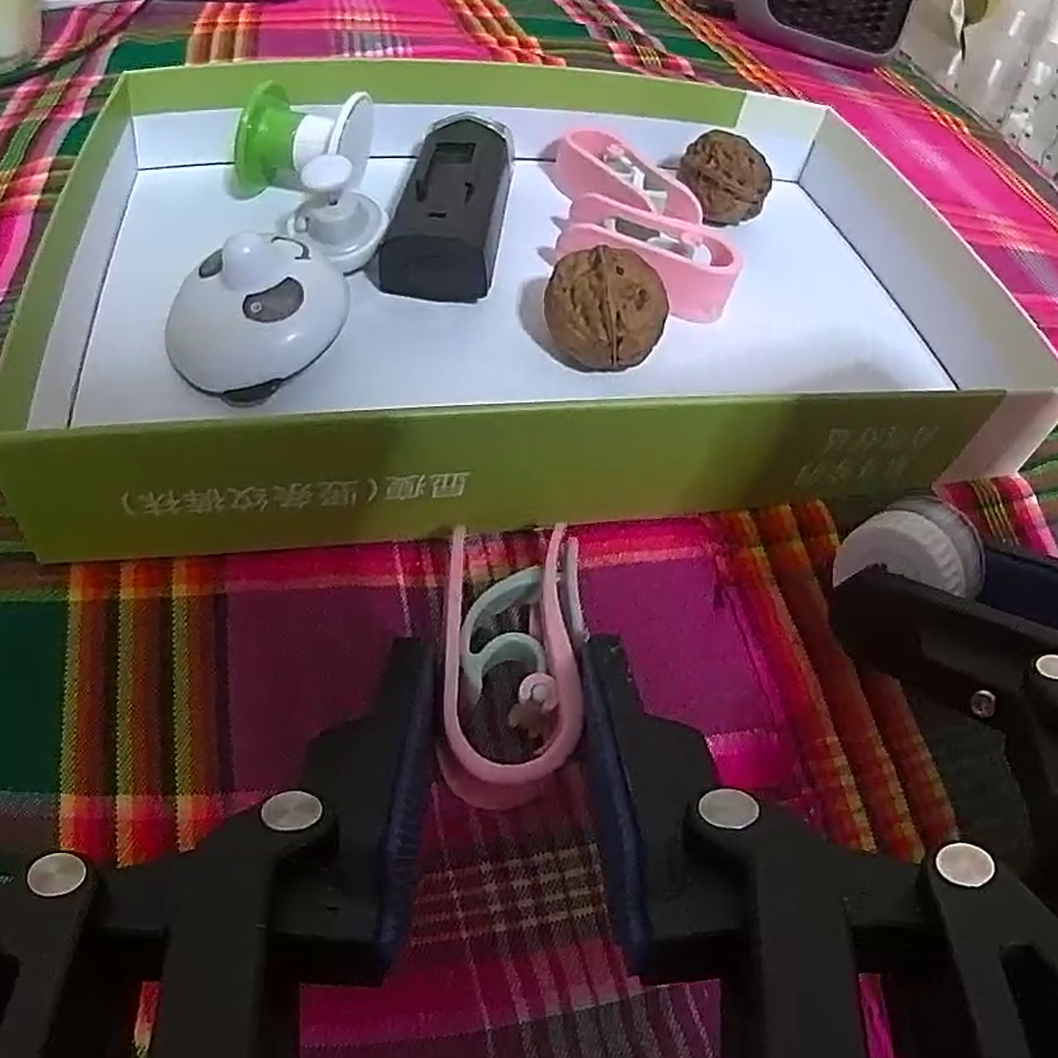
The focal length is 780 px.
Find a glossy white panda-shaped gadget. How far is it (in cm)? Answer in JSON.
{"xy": [251, 329], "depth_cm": 14.7}
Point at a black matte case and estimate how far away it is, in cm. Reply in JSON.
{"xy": [443, 223], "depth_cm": 17.8}
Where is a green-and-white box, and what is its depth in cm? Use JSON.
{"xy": [505, 473], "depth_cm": 13.0}
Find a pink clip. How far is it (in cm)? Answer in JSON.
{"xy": [505, 740], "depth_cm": 11.9}
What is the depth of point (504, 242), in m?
0.209
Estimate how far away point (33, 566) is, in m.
0.127
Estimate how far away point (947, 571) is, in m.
0.124
